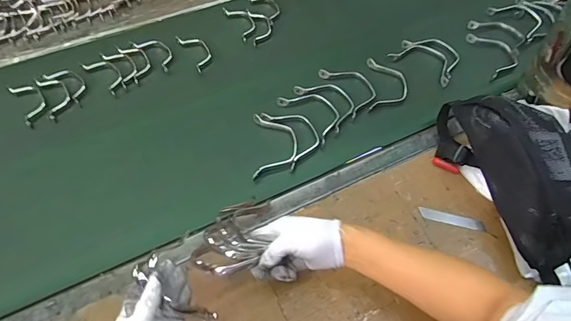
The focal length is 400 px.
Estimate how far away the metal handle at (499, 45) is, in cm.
80.6
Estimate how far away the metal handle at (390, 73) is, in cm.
76.2
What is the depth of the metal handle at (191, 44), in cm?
78.1
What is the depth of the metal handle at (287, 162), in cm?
67.1
